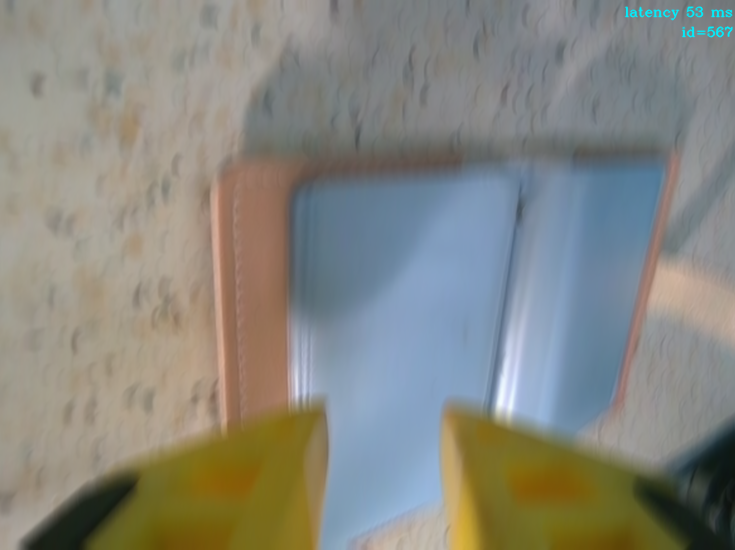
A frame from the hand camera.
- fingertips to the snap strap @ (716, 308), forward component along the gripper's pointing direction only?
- About 7.9 centimetres.
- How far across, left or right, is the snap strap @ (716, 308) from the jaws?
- Close to 11.8 centimetres right.
